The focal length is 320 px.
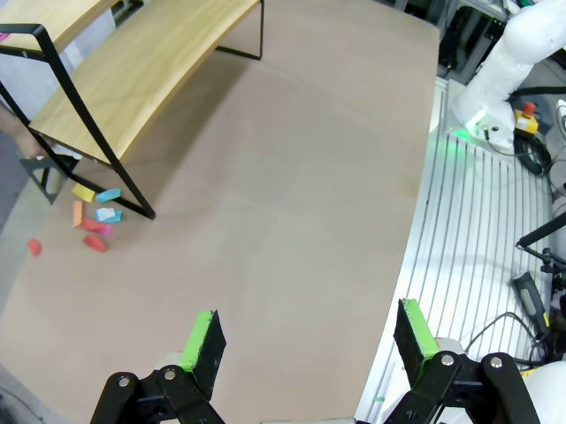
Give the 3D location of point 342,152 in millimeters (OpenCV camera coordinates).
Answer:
(99, -117, 559)

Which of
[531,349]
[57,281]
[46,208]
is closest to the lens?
[57,281]

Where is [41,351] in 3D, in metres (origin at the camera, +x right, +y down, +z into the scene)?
(-0.402, 0.218, 0.381)

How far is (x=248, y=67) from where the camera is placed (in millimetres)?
625

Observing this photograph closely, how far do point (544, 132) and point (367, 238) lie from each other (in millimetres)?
891

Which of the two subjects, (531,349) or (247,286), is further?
(531,349)

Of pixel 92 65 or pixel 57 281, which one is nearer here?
pixel 92 65

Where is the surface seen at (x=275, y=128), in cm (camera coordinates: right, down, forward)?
(-2.1, -16.2, 56.8)

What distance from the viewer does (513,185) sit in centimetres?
74.9

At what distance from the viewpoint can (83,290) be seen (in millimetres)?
430

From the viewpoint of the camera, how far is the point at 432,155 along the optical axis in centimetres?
75.3

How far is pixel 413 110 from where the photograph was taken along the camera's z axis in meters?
0.615

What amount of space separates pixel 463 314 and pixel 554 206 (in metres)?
0.519

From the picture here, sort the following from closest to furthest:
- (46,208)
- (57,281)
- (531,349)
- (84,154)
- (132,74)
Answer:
1. (84,154)
2. (132,74)
3. (57,281)
4. (46,208)
5. (531,349)

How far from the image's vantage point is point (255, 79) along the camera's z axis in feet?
2.003

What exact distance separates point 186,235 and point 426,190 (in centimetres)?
54.6

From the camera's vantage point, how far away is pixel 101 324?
41.4 cm

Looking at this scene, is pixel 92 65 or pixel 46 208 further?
pixel 46 208

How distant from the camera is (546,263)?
1.840ft

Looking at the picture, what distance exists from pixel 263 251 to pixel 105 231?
0.865 feet

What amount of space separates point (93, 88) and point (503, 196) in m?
0.940

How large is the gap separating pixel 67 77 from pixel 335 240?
420 millimetres

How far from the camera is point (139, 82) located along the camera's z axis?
387mm
